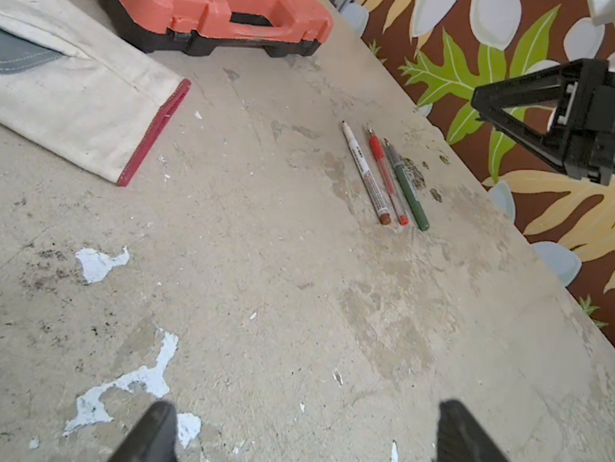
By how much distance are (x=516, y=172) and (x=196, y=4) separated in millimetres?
531

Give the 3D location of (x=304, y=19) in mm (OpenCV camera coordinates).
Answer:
(-3, -218, 493)

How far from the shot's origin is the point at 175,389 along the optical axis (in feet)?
0.862

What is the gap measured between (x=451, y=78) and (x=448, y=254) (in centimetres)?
34.9

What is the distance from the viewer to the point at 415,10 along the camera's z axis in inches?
29.24

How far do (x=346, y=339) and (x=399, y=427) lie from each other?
63 millimetres

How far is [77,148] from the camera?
0.950 ft

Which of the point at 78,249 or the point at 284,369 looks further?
the point at 284,369

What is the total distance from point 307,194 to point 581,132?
217 mm

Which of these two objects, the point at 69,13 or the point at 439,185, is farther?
the point at 439,185

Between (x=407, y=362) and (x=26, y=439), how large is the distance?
0.840ft

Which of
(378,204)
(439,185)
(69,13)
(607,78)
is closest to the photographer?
(607,78)

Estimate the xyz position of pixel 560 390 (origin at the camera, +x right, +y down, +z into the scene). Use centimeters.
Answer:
(24.7, 14.2, 48.3)

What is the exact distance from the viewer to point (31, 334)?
23.5cm

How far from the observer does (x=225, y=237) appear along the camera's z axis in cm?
33.8

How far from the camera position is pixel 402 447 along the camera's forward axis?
1.092 ft

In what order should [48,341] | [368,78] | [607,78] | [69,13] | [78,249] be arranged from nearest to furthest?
[48,341], [78,249], [607,78], [69,13], [368,78]

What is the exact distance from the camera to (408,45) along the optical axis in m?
0.766

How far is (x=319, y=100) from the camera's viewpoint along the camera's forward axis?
0.530m

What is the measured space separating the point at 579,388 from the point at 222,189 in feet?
1.361

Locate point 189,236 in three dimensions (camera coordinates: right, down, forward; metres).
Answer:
(-0.079, 0.002, 0.320)

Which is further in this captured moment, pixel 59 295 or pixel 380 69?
pixel 380 69

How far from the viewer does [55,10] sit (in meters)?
0.329
